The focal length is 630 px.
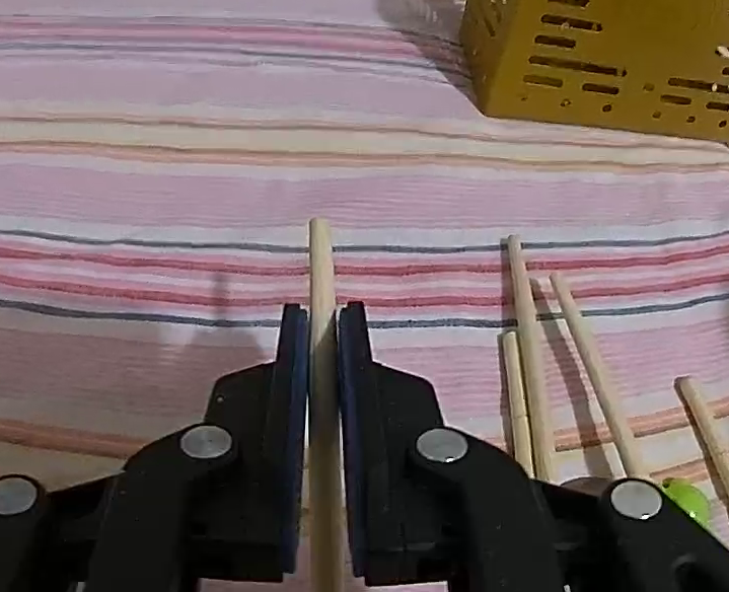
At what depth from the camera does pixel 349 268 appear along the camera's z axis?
0.688 feet

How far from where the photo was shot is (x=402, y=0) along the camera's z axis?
32.0 cm

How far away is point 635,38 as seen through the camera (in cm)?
24.1

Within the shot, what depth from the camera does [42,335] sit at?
6.93 inches

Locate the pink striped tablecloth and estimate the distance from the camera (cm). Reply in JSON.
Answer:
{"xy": [17, 152], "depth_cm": 21.6}

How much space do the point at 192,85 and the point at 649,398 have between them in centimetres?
22.1

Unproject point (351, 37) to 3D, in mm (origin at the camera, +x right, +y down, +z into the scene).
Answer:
(-6, -128, 292)

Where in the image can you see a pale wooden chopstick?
(325, 274)

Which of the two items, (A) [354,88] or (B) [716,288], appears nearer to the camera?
(B) [716,288]

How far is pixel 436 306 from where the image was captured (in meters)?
0.21

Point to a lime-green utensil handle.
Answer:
[686, 499]

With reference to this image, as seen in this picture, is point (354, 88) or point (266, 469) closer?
point (266, 469)

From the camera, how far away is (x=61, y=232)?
0.20 m

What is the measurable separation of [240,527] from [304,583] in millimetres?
93

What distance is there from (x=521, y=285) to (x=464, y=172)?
0.06 m

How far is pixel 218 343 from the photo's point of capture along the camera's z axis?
7.34 inches

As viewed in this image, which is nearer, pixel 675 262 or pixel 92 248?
pixel 92 248

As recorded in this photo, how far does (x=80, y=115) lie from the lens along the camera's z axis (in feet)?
0.76

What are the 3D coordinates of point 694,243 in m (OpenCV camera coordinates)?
(0.137, -0.016, 0.235)

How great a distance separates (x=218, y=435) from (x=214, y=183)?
6.32 inches
